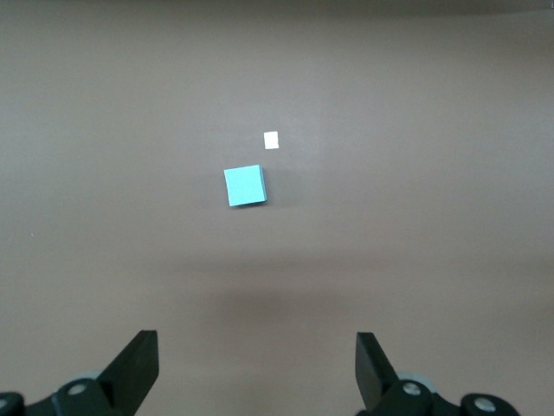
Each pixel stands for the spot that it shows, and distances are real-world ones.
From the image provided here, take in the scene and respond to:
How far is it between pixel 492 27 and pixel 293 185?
17.71 inches

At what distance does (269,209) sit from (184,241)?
0.169 meters

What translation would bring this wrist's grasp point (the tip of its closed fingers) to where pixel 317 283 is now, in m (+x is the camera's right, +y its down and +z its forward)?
(0.080, 0.072, 0.461)

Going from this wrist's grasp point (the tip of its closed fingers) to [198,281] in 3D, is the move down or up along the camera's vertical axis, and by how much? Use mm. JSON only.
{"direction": "down", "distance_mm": 68}

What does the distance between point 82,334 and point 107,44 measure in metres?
0.540

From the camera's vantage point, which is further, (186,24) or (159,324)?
(159,324)

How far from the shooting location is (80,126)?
1.994 ft

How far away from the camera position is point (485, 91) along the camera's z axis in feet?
1.956

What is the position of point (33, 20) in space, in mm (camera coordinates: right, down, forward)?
(-438, -340, 594)

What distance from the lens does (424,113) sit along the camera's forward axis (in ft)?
1.970

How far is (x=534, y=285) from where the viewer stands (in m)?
0.622

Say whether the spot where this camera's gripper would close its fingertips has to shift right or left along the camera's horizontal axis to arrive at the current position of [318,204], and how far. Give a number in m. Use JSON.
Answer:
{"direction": "right", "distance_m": 0.082}

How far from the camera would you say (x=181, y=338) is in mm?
636

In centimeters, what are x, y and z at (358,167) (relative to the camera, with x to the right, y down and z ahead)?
(14.4, -8.0, 60.9)

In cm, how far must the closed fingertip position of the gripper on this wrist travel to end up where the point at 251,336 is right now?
50.3

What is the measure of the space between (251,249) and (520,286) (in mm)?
508

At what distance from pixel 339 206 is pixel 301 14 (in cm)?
34.8

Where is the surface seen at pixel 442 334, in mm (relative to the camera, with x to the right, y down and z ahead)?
(309, 233, 630)

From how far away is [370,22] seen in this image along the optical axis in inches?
23.18

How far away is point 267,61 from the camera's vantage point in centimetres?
59.6

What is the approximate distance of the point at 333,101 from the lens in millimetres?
601

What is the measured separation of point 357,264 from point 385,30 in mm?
422

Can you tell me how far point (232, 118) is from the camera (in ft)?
1.985
